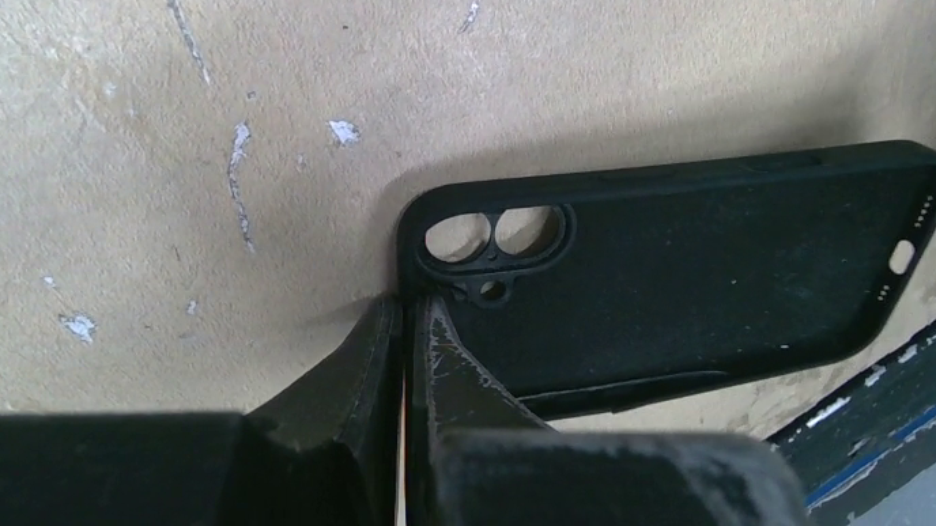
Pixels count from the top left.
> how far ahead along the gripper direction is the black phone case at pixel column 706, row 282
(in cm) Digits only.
2.1
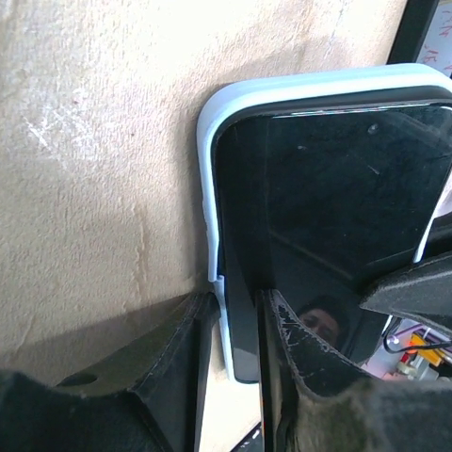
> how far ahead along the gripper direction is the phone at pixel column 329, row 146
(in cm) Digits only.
1.1
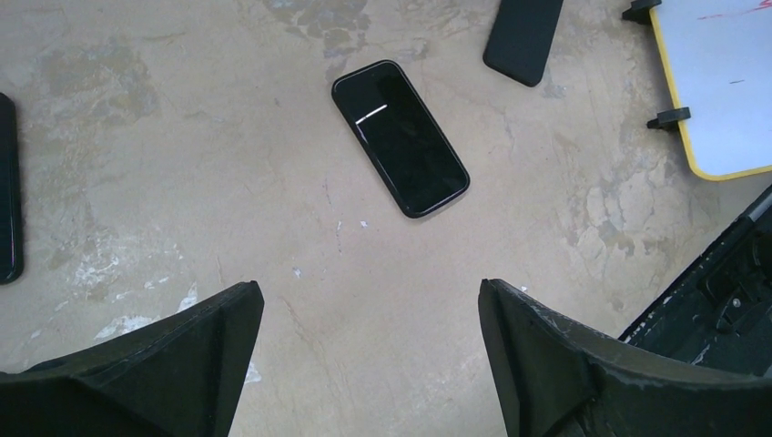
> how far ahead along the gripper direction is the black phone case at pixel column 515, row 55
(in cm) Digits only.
34.5
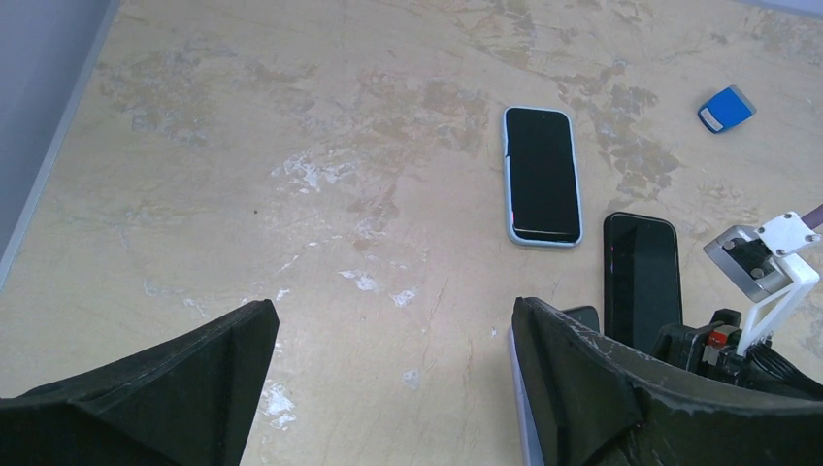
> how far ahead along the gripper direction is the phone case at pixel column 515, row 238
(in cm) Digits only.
18.7
